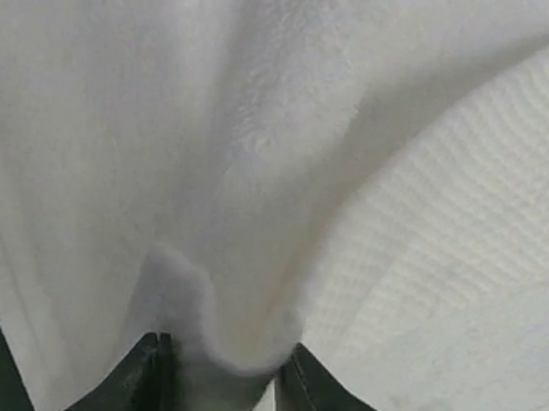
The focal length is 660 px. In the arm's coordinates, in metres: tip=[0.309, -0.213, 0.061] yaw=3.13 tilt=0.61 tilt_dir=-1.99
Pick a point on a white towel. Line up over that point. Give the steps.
White towel: at (427, 121)
Going straight down, the gripper lands at: (222, 351)
Offset right in the picture ≈ 0.061 m
Offset up in the picture ≈ 0.048 m
Picture right, in the arm's axes = (cos(yaw), sin(yaw)) = (cos(3.13), sin(3.13)) = (-1.000, 0.012)
Picture up, in the arm's axes = (-sin(yaw), cos(yaw)) = (-0.012, -1.000)
Move = offset right × picture right + offset up × picture up = 0.061 × (-1.000, 0.012) + 0.048 × (-0.012, -1.000) = (-0.062, -0.047) m
New position = tip + move = (0.309, -0.213) + (-0.062, -0.047) = (0.247, -0.260) m
Length of the move = √((-0.062)² + (-0.047)²) = 0.078 m
Lined up before moving (within 0.02 m)? 0.078 ≥ 0.02, so no
